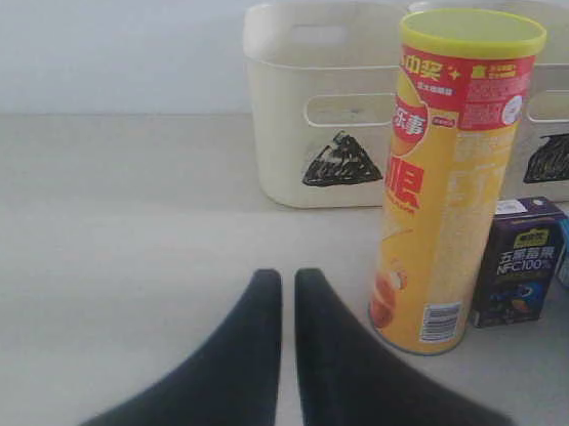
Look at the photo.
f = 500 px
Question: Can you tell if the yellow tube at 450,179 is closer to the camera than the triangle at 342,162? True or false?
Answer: True

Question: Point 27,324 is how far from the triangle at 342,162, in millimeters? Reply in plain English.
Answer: Taking depth into account, the triangle at 342,162 and point 27,324 are 277 millimeters apart.

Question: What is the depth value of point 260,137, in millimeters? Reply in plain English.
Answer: From the viewpoint of this photo, point 260,137 is 458 millimeters away.

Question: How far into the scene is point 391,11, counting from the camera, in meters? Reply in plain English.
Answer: The distance between the lens and point 391,11 is 0.573 meters.

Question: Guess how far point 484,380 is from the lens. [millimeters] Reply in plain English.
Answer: Point 484,380 lies at roughly 324 millimeters from the camera.

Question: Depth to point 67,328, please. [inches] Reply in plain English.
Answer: Looking through the camera, point 67,328 is about 14.3 inches away.

